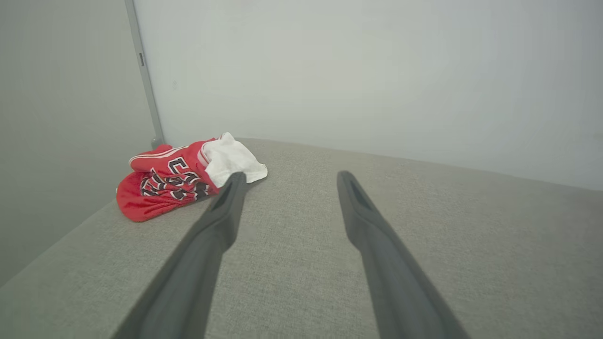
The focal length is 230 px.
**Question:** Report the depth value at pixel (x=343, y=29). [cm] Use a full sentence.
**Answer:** The photo places pixel (x=343, y=29) at a depth of 55.1 centimeters.

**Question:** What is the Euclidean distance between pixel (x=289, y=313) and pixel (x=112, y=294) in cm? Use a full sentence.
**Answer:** The direct distance between pixel (x=289, y=313) and pixel (x=112, y=294) works out to 17.1 centimeters.

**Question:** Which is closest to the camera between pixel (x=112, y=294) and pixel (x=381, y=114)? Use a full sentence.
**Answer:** Of the two, pixel (x=112, y=294) and pixel (x=381, y=114), the one nearest the camera is pixel (x=112, y=294).

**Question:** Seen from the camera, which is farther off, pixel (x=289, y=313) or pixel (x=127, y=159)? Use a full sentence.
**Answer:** Of pixel (x=289, y=313) and pixel (x=127, y=159), the one farther from the camera is pixel (x=127, y=159).

